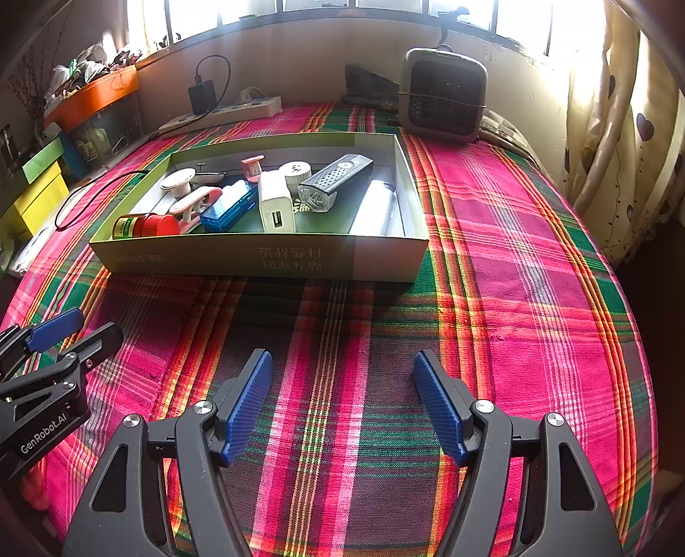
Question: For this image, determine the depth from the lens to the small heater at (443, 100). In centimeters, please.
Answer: That's 25.6 cm.

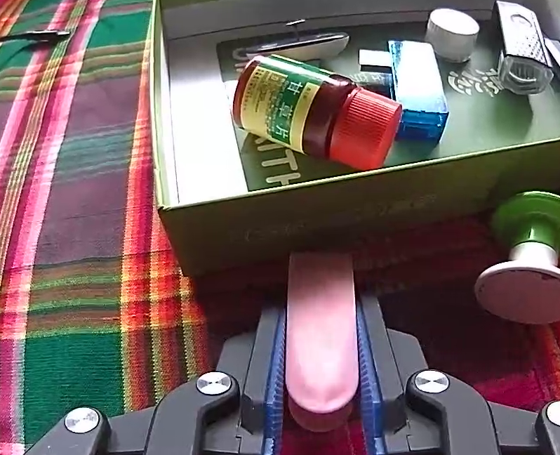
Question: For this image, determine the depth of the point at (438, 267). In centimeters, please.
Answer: That's 13.9 cm.

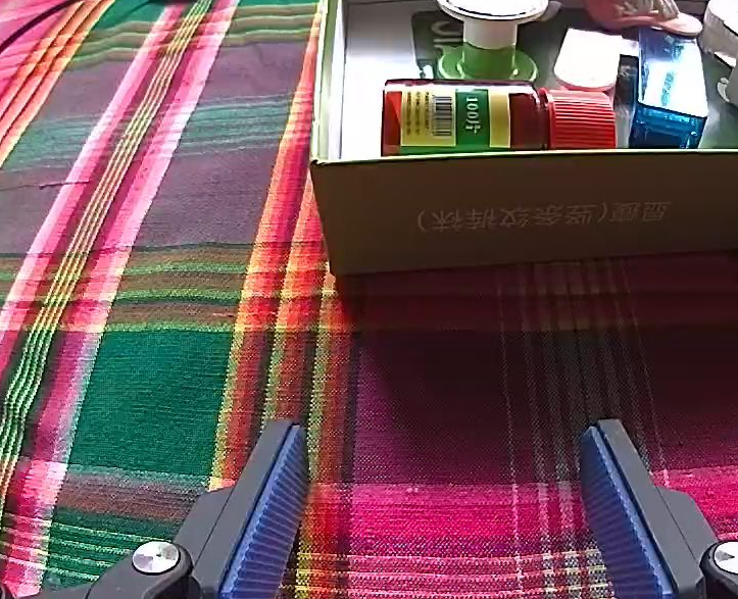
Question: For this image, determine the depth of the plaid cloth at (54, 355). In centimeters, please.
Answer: That's 14.9 cm.

